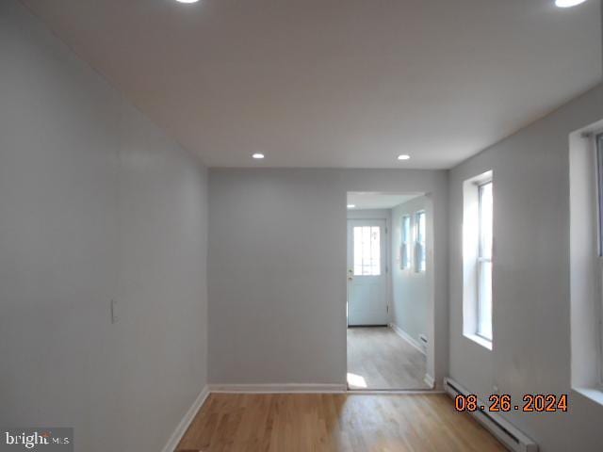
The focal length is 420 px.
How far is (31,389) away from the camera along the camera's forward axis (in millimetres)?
1576

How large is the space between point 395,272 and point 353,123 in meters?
5.54

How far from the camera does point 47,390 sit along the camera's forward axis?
1684 mm

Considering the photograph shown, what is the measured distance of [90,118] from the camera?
2.07 m

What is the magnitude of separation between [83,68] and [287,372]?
3.72 m

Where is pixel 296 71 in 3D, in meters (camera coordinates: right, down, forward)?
(-0.03, -0.77, 2.10)

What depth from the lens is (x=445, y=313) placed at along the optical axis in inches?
185

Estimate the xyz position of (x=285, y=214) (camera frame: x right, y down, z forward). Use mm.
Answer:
(-187, -133, 4785)

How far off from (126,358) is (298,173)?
2.87m

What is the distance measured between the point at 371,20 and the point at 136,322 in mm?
2159

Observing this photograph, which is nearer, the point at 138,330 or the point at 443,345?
the point at 138,330

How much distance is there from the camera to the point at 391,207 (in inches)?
330

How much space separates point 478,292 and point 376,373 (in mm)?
1769

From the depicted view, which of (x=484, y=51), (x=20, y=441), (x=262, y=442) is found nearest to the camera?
(x=20, y=441)

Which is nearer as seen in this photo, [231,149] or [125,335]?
[125,335]

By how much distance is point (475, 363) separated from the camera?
3.97m

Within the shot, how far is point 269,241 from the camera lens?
4770 mm

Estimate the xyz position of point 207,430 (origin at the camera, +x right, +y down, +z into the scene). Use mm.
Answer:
(-813, 1778, 3666)

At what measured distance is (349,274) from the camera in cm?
841

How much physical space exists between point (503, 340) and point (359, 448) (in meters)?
1.44

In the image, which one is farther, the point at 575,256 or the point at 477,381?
the point at 477,381

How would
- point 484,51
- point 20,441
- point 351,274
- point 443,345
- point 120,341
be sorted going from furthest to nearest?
point 351,274, point 443,345, point 120,341, point 484,51, point 20,441

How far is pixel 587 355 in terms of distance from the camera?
2.55 meters
